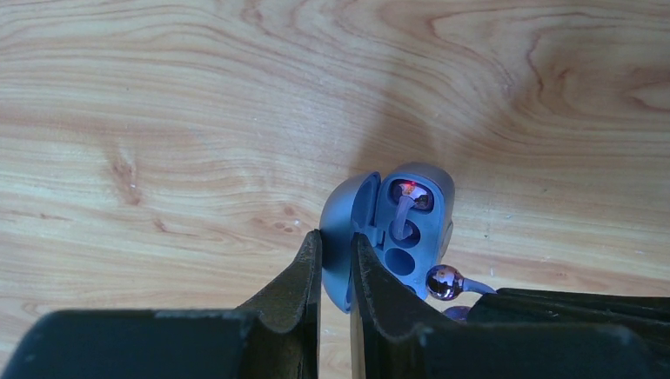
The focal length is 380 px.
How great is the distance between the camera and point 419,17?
0.15m

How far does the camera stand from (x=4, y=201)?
227 millimetres

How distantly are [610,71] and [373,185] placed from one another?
0.339ft

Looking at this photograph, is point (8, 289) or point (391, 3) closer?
point (391, 3)

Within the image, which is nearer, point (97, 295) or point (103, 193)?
point (103, 193)

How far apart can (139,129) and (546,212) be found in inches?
7.97

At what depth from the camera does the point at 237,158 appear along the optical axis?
0.618ft

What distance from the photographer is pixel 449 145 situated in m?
0.17

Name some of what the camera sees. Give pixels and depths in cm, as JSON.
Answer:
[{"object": "grey-blue oval plastic charging case", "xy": [420, 213], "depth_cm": 13.9}]

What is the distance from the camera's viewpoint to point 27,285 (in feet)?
0.84

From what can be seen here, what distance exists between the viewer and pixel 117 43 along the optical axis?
0.569ft

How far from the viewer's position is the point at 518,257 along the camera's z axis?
7.33 inches

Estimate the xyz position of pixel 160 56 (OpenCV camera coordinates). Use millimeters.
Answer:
(-79, -60, 173)

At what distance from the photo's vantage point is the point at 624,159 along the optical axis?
0.16m

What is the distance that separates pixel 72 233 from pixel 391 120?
0.20 meters

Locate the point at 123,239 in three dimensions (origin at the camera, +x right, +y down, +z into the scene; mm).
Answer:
(-125, 30, 224)

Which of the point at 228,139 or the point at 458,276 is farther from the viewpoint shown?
the point at 228,139

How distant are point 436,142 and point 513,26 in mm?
54
